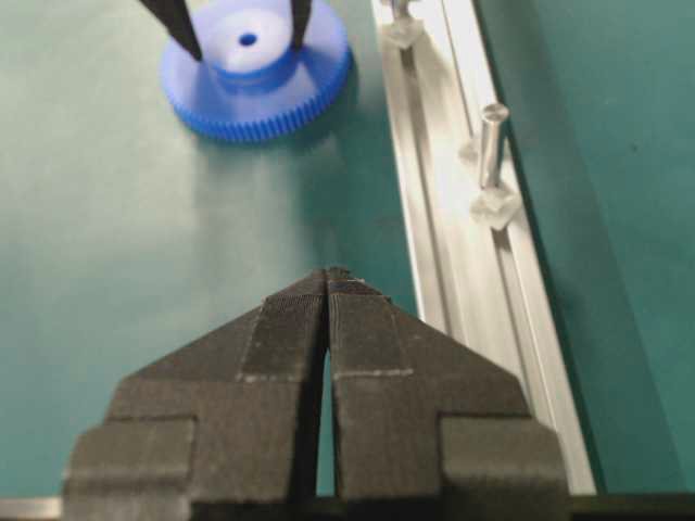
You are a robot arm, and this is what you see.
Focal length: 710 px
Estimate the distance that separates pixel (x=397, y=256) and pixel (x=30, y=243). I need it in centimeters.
Close to 21.7cm.
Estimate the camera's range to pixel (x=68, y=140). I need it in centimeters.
That's 44.9cm.
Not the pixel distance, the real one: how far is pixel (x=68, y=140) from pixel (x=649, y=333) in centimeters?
Straight line: 35.8cm.
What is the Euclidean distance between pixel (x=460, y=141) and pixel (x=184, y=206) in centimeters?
My estimate is 16.2cm.
